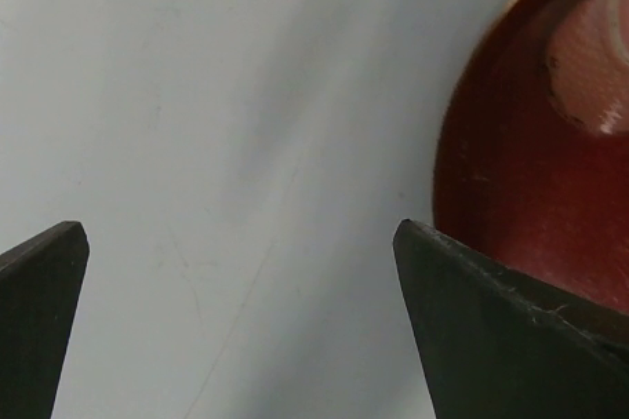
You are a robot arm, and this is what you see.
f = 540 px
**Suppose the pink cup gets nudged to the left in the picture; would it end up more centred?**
yes

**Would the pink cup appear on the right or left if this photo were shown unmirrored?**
right

